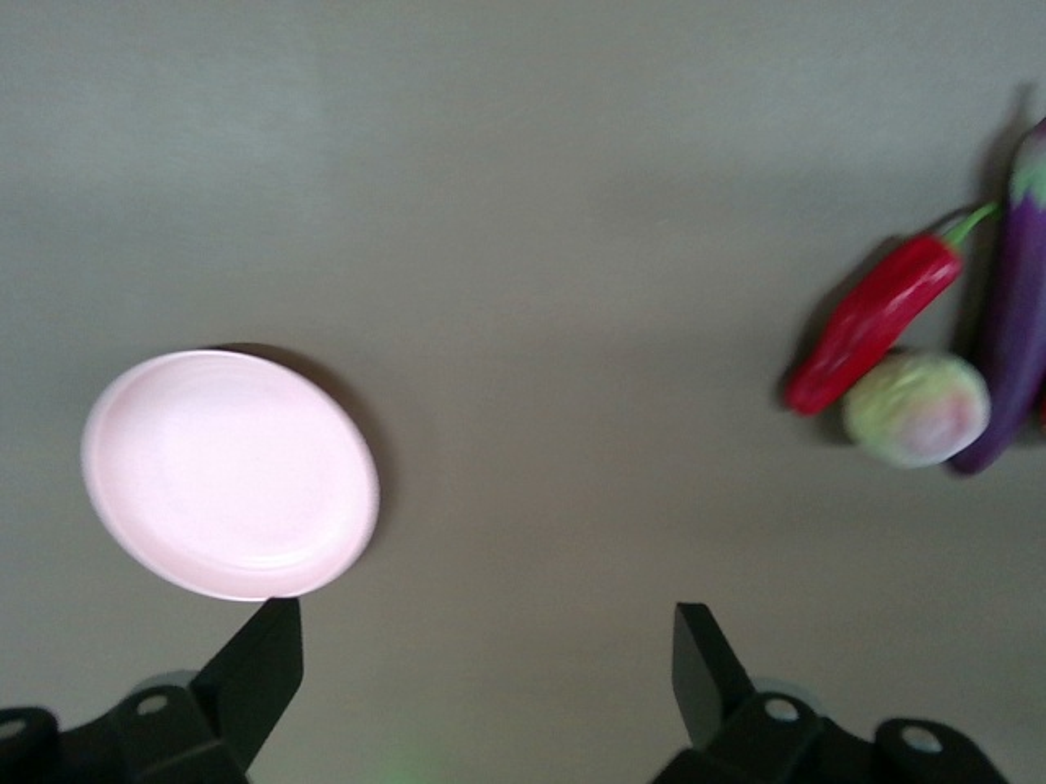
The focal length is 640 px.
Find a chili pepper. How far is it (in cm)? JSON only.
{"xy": [906, 281], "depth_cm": 38.4}
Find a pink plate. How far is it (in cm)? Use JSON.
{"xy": [231, 474], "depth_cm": 46.0}
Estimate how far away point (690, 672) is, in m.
0.135
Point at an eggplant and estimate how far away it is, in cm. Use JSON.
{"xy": [1007, 358], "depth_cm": 40.4}
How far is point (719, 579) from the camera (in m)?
0.504
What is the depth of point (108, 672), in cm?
53.3
